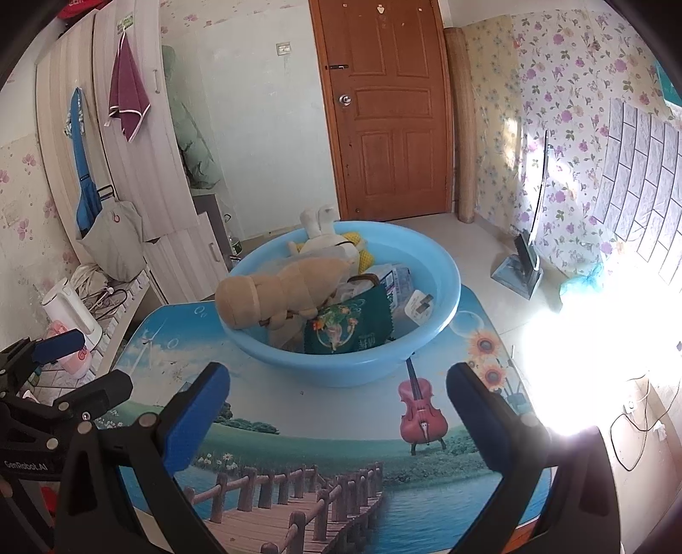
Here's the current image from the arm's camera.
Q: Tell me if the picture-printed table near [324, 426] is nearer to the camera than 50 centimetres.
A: yes
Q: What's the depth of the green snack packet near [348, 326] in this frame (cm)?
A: About 20.9 centimetres from the camera.
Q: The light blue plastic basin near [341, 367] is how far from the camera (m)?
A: Maybe 0.174 metres.
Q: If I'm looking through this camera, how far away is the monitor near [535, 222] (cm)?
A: It's roughly 98.9 centimetres from the lens.
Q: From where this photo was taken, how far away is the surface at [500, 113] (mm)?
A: Roughly 1074 millimetres.
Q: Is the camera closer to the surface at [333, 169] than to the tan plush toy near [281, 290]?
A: no
